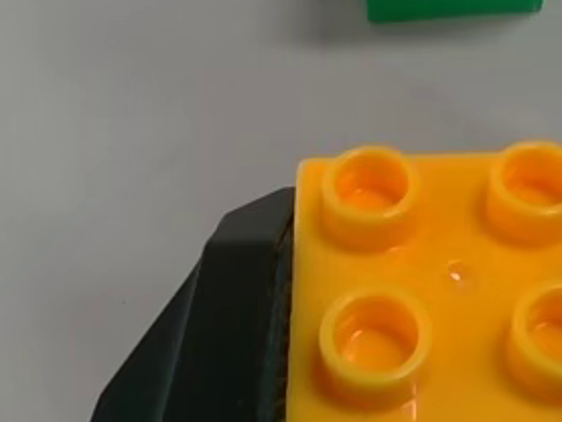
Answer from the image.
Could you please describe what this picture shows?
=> A yellow-orange toy building block with round studs is seen close up beside a dark gripper finger, with part of a green object at the top edge and a plain grey surface behind.
the spot at pixel column 386, row 388 further from lens than the spot at pixel column 380, row 106
=> No.
Can you tell how much farther the camera is from the spot at pixel column 262, row 1 than from the spot at pixel column 473, row 414?
=> 2.8 inches.
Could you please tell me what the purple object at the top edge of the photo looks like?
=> It's actually green, with only part visible.
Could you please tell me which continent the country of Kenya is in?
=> Kenya is in Africa.
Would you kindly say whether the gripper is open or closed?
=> It appears closed on a block.
